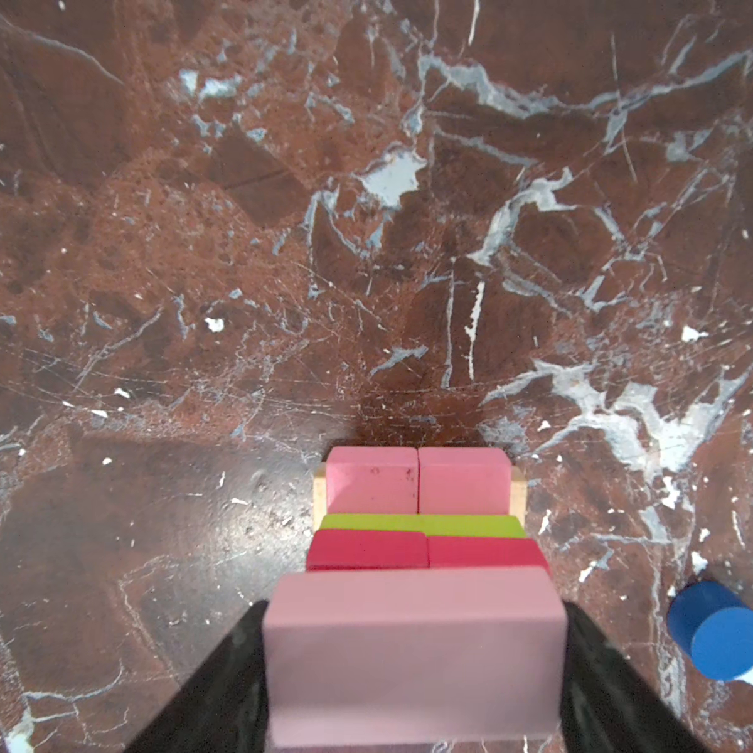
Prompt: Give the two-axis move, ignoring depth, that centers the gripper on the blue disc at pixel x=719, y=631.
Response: Move the gripper 11.9 cm right and 6.4 cm down.

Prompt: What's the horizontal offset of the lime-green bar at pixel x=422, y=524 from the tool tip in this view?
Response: Around 0.5 cm right.

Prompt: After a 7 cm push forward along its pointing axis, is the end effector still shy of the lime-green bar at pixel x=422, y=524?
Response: no

